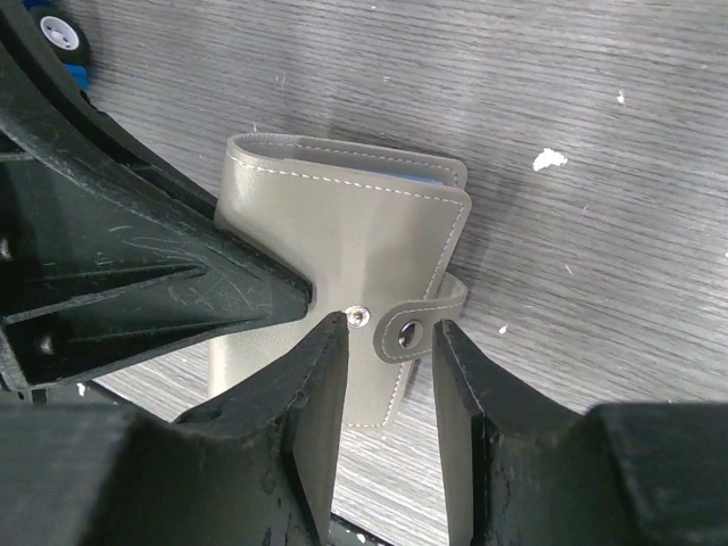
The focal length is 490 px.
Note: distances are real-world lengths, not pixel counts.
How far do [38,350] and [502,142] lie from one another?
149 mm

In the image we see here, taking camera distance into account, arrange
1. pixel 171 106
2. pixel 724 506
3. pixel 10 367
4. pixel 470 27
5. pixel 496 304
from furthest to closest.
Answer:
1. pixel 171 106
2. pixel 496 304
3. pixel 470 27
4. pixel 10 367
5. pixel 724 506

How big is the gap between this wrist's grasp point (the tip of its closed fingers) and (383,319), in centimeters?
1.2

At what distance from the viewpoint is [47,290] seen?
0.431 feet

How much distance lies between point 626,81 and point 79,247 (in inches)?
6.30

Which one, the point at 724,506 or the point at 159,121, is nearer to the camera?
the point at 724,506

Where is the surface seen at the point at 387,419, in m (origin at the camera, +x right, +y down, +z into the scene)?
(0.010, 0.058, 0.195)

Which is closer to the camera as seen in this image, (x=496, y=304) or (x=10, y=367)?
(x=10, y=367)

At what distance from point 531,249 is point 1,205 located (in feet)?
0.494

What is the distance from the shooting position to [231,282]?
0.491 feet

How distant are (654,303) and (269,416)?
13.4 cm

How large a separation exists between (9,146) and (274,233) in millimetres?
65

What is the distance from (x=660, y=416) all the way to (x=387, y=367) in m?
0.151

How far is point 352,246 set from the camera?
0.154m

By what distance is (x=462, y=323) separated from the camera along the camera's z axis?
187 mm

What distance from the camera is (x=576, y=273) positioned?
162mm

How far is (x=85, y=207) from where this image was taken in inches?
5.00

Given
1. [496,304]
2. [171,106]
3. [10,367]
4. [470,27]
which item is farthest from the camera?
[171,106]

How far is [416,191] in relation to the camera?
14.9cm

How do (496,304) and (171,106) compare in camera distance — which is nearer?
(496,304)

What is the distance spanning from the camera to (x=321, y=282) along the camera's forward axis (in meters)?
0.161

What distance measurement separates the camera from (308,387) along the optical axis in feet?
0.301

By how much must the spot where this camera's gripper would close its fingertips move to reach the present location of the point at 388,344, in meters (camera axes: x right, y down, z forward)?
(0.001, 0.006, 0.014)

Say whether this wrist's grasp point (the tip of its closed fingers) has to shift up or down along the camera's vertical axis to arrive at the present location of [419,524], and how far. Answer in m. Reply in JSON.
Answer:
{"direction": "down", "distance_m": 0.100}

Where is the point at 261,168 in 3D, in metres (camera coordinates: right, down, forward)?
(-0.028, -0.028, 0.137)

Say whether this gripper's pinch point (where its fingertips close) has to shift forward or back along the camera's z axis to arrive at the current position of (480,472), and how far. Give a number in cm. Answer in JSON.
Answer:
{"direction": "back", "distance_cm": 8.8}

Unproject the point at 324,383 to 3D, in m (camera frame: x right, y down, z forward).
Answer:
(-0.008, 0.023, 0.101)
